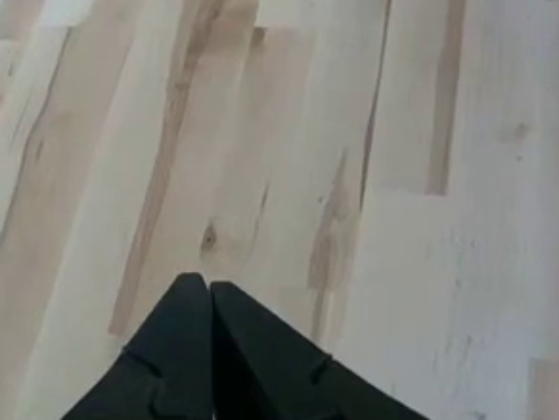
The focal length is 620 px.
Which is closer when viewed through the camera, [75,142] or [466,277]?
[466,277]

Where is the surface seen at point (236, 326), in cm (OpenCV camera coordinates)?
(-0.6, 1.6, 8.6)

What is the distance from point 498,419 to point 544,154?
0.472 feet

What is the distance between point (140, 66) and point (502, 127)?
23.4 centimetres

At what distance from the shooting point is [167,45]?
1.424ft

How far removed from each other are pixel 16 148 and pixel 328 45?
227 mm

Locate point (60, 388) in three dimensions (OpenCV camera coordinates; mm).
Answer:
(-128, 105, 348)

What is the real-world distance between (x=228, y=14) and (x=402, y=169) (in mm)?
168

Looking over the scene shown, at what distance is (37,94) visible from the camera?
0.434 metres

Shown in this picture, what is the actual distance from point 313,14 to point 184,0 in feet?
0.314

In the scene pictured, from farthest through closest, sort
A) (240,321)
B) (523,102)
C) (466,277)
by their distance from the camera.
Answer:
(523,102) > (466,277) > (240,321)

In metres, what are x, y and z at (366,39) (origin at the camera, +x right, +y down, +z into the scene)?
(0.054, -0.110, 0.413)

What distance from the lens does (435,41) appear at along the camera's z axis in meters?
0.406

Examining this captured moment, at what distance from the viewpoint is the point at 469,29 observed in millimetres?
406

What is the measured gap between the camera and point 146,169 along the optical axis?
397 millimetres

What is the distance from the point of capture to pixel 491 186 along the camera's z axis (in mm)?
365

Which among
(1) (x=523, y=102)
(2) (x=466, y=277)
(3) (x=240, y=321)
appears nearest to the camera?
(3) (x=240, y=321)

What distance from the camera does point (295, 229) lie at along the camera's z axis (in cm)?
36.9

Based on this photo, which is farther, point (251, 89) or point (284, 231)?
point (251, 89)

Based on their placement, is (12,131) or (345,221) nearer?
(345,221)

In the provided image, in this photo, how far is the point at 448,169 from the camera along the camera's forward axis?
372 mm

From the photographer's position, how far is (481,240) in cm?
35.4

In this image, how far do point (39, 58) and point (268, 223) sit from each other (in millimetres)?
227
